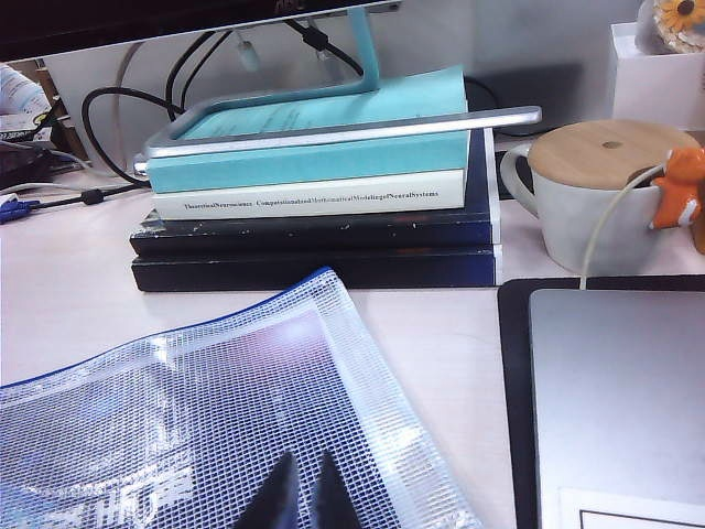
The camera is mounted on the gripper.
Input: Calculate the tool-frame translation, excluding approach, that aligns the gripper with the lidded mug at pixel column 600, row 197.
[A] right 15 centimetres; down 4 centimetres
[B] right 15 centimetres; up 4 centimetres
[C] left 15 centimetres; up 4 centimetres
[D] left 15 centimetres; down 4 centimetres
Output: [A] right 15 centimetres; down 4 centimetres
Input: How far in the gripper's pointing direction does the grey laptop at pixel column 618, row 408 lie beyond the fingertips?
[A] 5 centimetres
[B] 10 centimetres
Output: [B] 10 centimetres
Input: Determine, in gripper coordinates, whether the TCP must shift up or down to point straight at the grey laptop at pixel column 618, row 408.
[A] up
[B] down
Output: [B] down
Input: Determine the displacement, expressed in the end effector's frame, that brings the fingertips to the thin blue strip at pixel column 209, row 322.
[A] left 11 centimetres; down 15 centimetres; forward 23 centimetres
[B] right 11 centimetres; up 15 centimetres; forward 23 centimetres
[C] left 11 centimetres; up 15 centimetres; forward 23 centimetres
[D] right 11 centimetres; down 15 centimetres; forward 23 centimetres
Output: [A] left 11 centimetres; down 15 centimetres; forward 23 centimetres
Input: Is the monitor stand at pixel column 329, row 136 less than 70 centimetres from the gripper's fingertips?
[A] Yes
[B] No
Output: [A] Yes
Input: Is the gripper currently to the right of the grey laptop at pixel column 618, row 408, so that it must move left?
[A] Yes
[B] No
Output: [B] No
